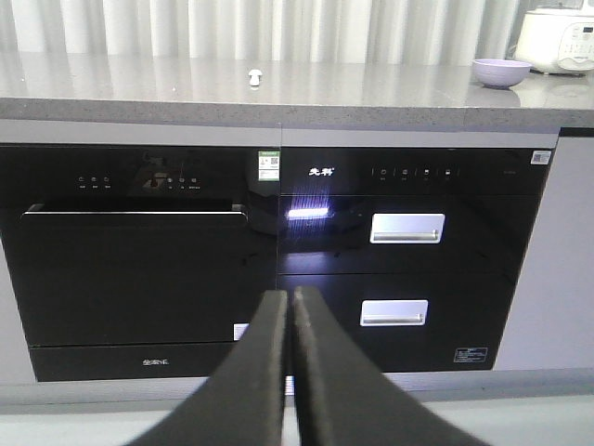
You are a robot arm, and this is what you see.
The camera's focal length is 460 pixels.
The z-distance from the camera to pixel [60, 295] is 105.7cm.
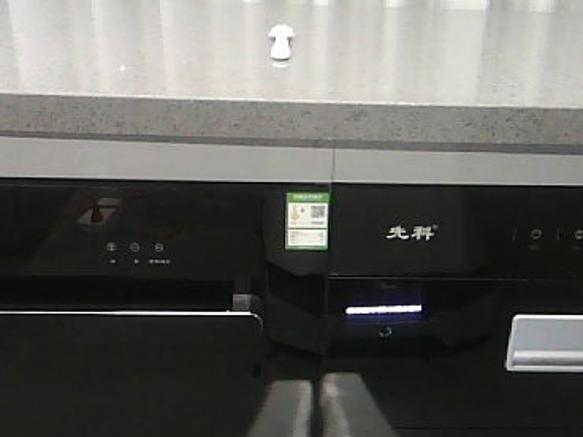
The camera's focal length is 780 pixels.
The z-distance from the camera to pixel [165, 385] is 90.3cm.
